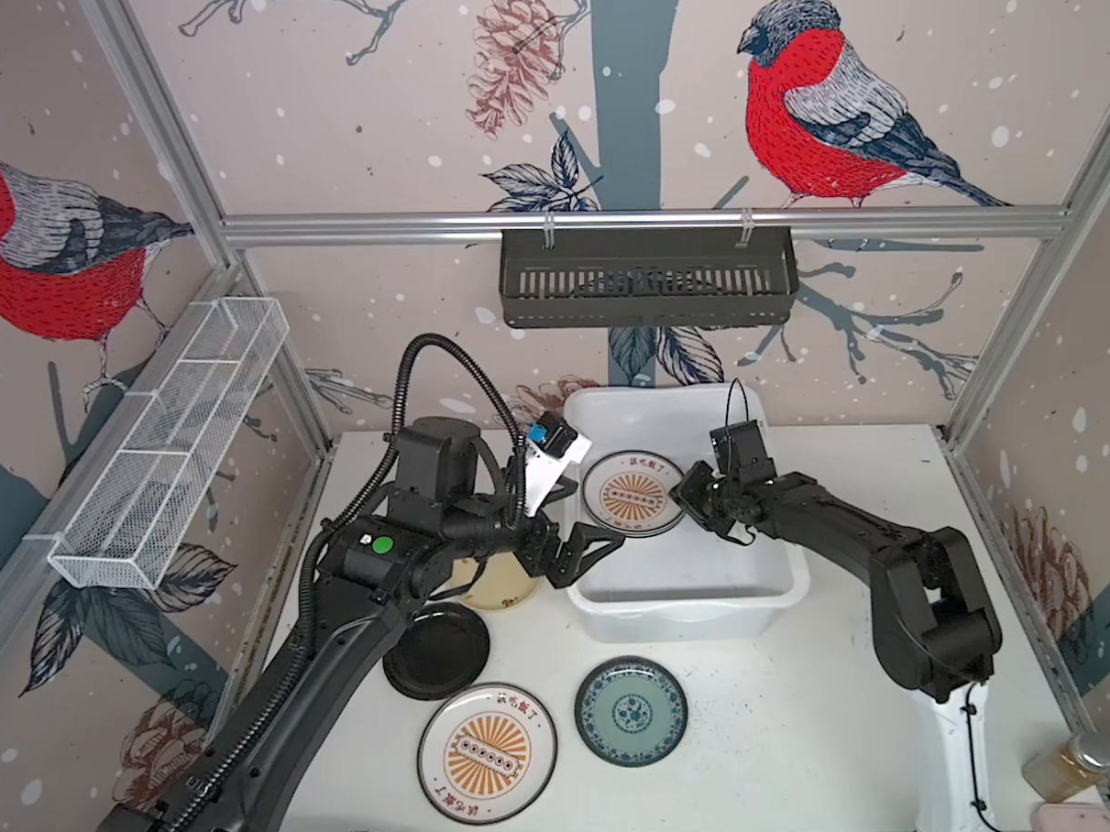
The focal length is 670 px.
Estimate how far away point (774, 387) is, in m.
1.20
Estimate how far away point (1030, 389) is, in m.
1.06
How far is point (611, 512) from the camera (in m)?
1.09
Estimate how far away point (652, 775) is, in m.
0.85
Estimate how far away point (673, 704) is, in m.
0.90
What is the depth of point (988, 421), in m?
1.18
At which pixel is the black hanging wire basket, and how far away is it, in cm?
(549, 278), 95.5 cm
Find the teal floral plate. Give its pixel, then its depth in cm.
(631, 711), 90.0 cm
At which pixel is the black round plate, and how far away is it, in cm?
(444, 652), 93.7 cm
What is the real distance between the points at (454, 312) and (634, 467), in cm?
39.5
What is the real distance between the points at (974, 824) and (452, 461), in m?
0.59
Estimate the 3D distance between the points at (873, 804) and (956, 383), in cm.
75.1
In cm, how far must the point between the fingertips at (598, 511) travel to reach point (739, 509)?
20.0
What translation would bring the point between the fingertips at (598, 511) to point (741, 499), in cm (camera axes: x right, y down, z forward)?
17.2, -1.2, 10.1
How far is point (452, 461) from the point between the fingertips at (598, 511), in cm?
20.1
